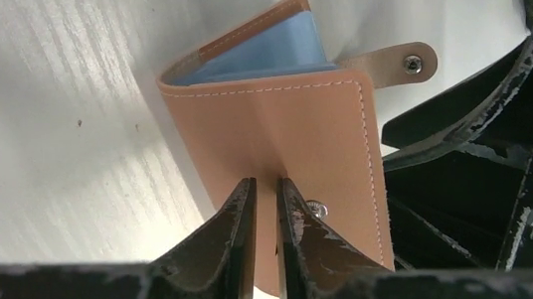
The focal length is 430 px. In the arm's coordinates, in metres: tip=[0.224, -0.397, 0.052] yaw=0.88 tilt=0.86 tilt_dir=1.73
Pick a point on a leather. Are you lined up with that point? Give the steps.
Leather: at (271, 128)
Spot straight below the gripper: (202, 153)
Gap right in the image ~ -0.001 m
Gap up in the image ~ 0.022 m
Image right, in the arm's axes = (cos(yaw), sin(yaw)) = (cos(0.88), sin(0.88)) = (0.637, 0.771)
Image up, in the arm's axes = (-sin(yaw), cos(yaw)) = (-0.771, 0.637)
Move = gap right * image right + gap up * image up = -0.001 * (0.637, 0.771) + 0.022 * (-0.771, 0.637) = (-0.018, 0.013) m
New position = tip + move = (0.224, -0.397) + (-0.018, 0.013) = (0.206, -0.384) m
Length of the move = sqrt((-0.018)**2 + 0.013**2) = 0.022 m
Lined up (within 0.02 m)? 0.022 >= 0.02, so no
